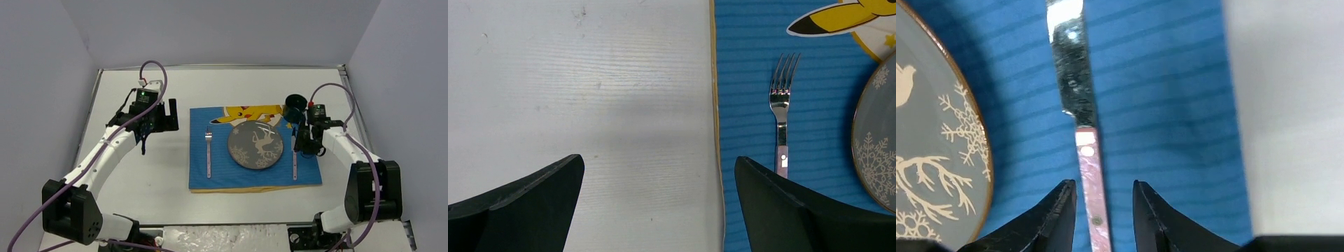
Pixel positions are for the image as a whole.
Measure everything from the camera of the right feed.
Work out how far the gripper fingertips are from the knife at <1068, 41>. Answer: Roughly 7.1 centimetres
